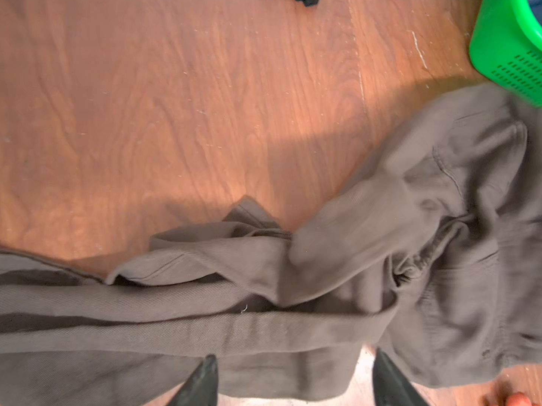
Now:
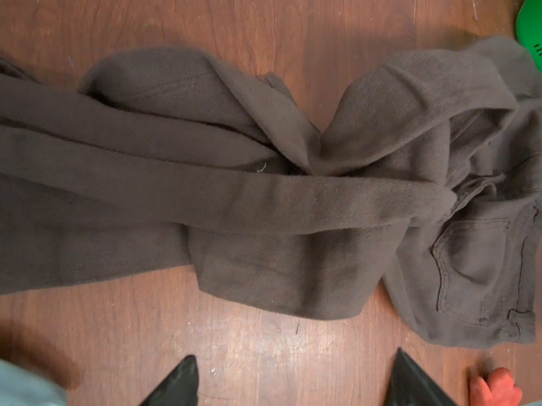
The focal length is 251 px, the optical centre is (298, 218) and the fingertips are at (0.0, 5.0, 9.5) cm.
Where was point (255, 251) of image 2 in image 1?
[253, 357]
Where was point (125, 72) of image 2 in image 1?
[135, 270]
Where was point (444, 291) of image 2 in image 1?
[435, 345]
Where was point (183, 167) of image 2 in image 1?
[187, 322]
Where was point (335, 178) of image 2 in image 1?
[298, 313]
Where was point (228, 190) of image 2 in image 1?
[222, 330]
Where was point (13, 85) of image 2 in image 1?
[68, 296]
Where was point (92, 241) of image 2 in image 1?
[136, 373]
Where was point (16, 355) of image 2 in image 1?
out of view
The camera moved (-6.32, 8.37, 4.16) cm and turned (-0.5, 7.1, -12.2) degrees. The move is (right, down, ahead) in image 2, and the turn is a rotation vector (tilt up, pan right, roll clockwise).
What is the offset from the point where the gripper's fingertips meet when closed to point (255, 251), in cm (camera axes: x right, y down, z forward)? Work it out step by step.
In image 1: (253, 357)
Lens distortion: small, but non-square pixels can throw off triangulation
Estimated depth ≈ 18.6 cm
Right of the camera = (x - centre x) * depth / focal length = (255 - 298) * 18.6 / 251 = -3.2 cm
Down from the camera = (y - centre y) * depth / focal length = (251 - 218) * 18.6 / 251 = 2.4 cm
Offset = (right, down, depth) - fingertips = (-3.2, 2.4, 18.6) - (0.0, 5.0, 9.5) = (-3.2, -2.6, 9.1) cm
If I closed now, would that point be between the fingertips? no
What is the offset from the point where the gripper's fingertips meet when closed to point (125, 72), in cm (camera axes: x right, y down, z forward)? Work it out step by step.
In image 1: (135, 270)
Lens distortion: small, but non-square pixels can throw off triangulation
Estimated depth ≈ 14.9 cm
Right of the camera ≈ -10.2 cm
Down from the camera ≈ -8.1 cm
Offset = (right, down, depth) - fingertips = (-10.2, -8.1, 14.9) - (0.0, 5.0, 9.5) = (-10.2, -13.1, 5.4) cm
If I closed now, would that point be between the fingertips? no
